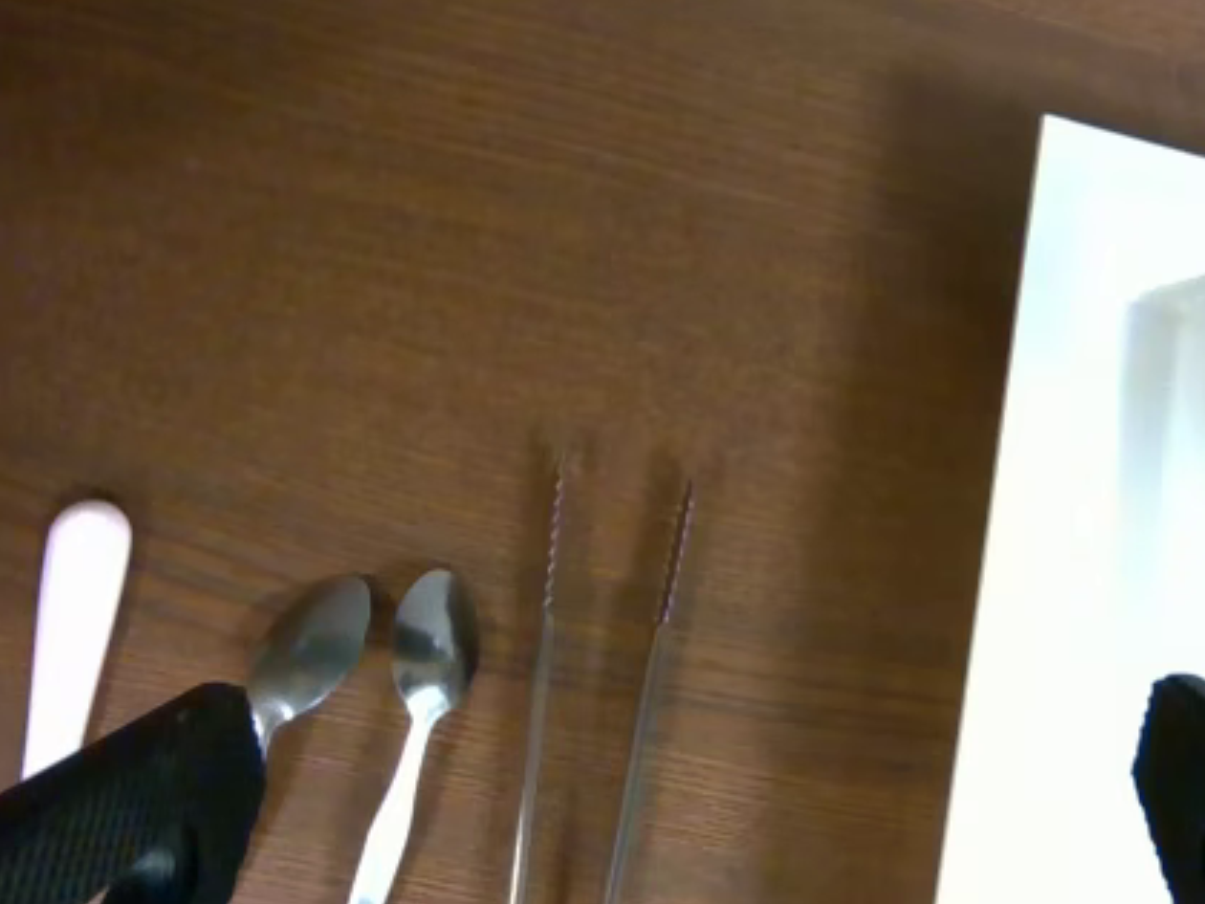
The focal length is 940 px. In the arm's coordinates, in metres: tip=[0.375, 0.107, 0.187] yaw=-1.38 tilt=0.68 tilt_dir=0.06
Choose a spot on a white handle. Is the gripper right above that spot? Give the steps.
White handle: pixel (73, 612)
Where the gripper would land: (633, 649)
Error right in the picture ≈ -0.163 m
Error up in the picture ≈ 0.009 m
Picture right, in the arm's axes = (cos(yaw), sin(yaw)) = (cos(-1.38), sin(-1.38)) = (0.190, -0.982)
Picture up, in the arm's axes = (-sin(yaw), cos(yaw)) = (0.982, 0.190)
Move = error right × picture right + error up × picture up = -0.163 × (0.190, -0.982) + 0.009 × (0.982, 0.190) = (-0.022, 0.162) m
New position = tip + move = (0.375, 0.107) + (-0.022, 0.162) = (0.353, 0.269) m
Length of the move = √((-0.022)² + 0.162²) = 0.163 m
Lined up (within 0.02 m)? 0.163 ≥ 0.02, so no
